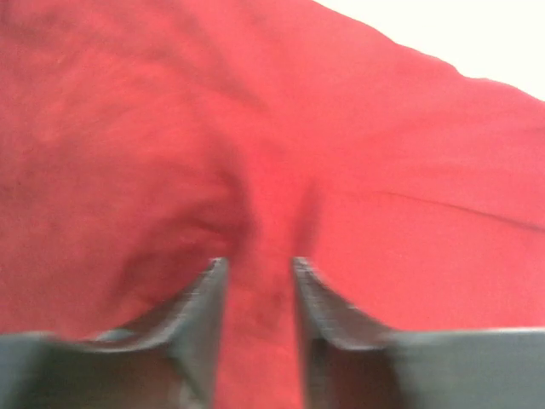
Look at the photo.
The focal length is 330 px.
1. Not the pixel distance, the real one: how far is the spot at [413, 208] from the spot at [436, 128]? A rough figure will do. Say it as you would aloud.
Seven centimetres.
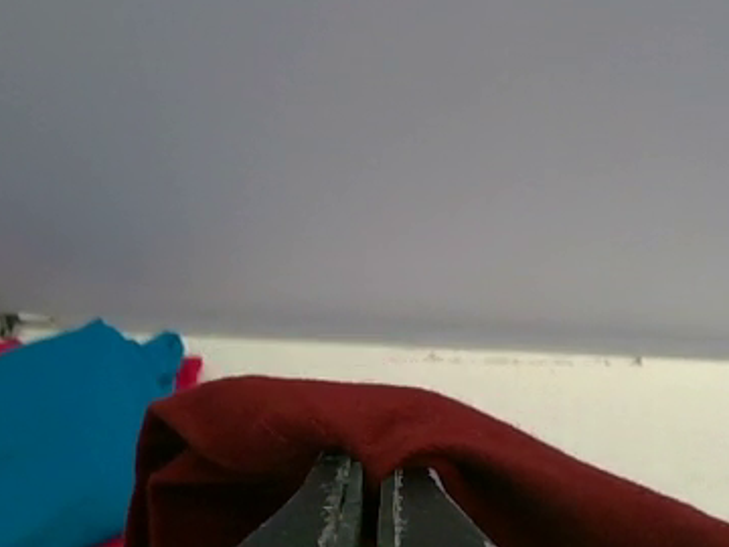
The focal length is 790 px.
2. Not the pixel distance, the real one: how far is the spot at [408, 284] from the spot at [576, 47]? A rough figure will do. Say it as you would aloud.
Twenty-nine centimetres.
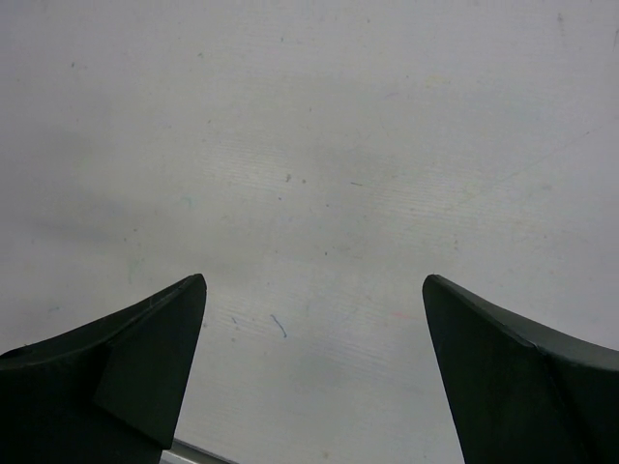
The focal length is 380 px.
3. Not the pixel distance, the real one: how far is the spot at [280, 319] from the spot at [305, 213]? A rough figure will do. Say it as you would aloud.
Ten centimetres.
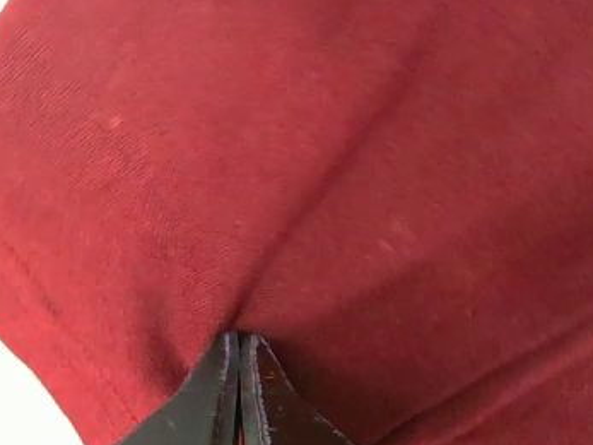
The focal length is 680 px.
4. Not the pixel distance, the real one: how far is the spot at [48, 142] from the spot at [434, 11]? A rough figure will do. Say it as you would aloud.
Eight centimetres.
